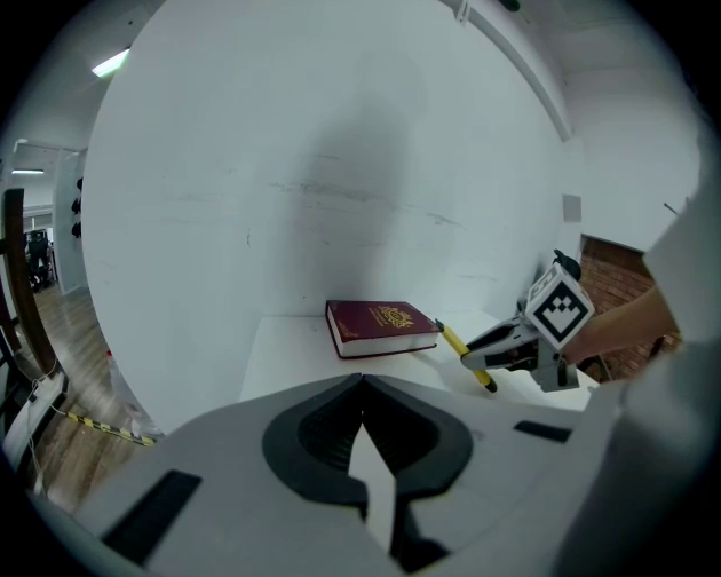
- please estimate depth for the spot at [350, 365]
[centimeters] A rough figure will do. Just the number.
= 28
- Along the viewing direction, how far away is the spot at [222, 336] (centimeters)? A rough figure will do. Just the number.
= 34
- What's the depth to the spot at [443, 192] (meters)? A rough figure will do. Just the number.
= 0.41
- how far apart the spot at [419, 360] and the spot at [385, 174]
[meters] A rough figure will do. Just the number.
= 0.41
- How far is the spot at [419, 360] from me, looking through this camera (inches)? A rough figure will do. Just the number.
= 13
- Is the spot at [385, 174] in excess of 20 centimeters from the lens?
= Yes.
